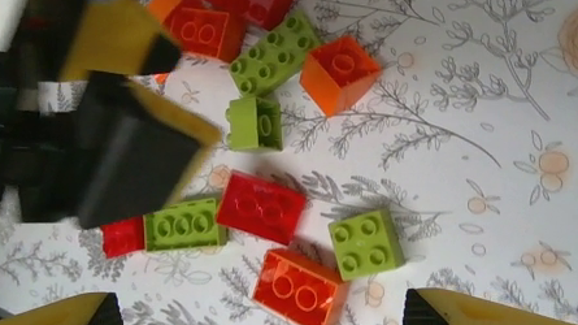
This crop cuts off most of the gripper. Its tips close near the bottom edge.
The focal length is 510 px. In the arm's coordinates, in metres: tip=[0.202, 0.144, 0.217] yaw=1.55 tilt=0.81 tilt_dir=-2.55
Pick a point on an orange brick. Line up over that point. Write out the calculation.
Orange brick: at (338, 72)
Spot straight below the gripper: (461, 250)
Offset right in the image: about -0.053 m
Offset up in the image: about 0.099 m
Image right, in the arm's axes = (cos(yaw), sin(yaw)) = (cos(1.55), sin(1.55)) = (0.021, 1.000)
Image up, in the arm's axes = (-sin(yaw), cos(yaw)) = (-1.000, 0.021)
Move = offset right * image right + offset up * image up = -0.053 * (0.021, 1.000) + 0.099 * (-1.000, 0.021) = (-0.100, -0.051) m
New position = tip + move = (0.202, 0.144) + (-0.100, -0.051) = (0.102, 0.093) m
Length of the move = sqrt((-0.100)^2 + (-0.051)^2) = 0.112 m
Lined up already (within 0.02 m)? 0.112 >= 0.02, so no
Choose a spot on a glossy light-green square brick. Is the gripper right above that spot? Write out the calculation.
Glossy light-green square brick: at (182, 225)
Spot straight below the gripper: (461, 250)
Offset right in the image: about -0.180 m
Offset up in the image: about 0.014 m
Image right, in the arm's axes = (cos(yaw), sin(yaw)) = (cos(1.55), sin(1.55)) = (0.021, 1.000)
Image up, in the arm's axes = (-sin(yaw), cos(yaw)) = (-1.000, 0.021)
Move = offset right * image right + offset up * image up = -0.180 * (0.021, 1.000) + 0.014 * (-1.000, 0.021) = (-0.018, -0.180) m
New position = tip + move = (0.202, 0.144) + (-0.018, -0.180) = (0.184, -0.036) m
Length of the move = sqrt((-0.018)^2 + (-0.180)^2) = 0.181 m
Lined up (within 0.02 m)? 0.181 >= 0.02, so no
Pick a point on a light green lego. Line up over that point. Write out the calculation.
Light green lego: at (274, 59)
Spot straight below the gripper: (461, 250)
Offset right in the image: about -0.101 m
Offset up in the image: about 0.119 m
Image right, in the arm's axes = (cos(yaw), sin(yaw)) = (cos(1.55), sin(1.55)) = (0.021, 1.000)
Image up, in the arm's axes = (-sin(yaw), cos(yaw)) = (-1.000, 0.021)
Move = offset right * image right + offset up * image up = -0.101 * (0.021, 1.000) + 0.119 * (-1.000, 0.021) = (-0.121, -0.099) m
New position = tip + move = (0.202, 0.144) + (-0.121, -0.099) = (0.081, 0.045) m
Length of the move = sqrt((-0.121)^2 + (-0.099)^2) = 0.156 m
Lined up already (within 0.02 m)? 0.156 >= 0.02, so no
